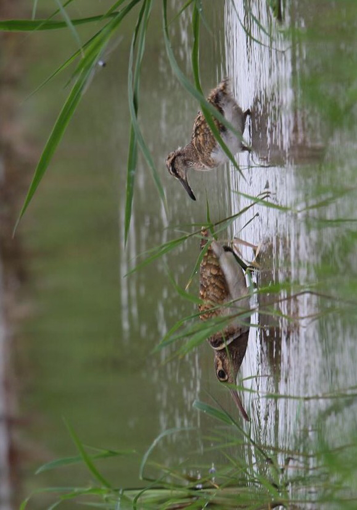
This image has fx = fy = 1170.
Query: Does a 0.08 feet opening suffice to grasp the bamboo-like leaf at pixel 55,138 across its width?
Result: yes
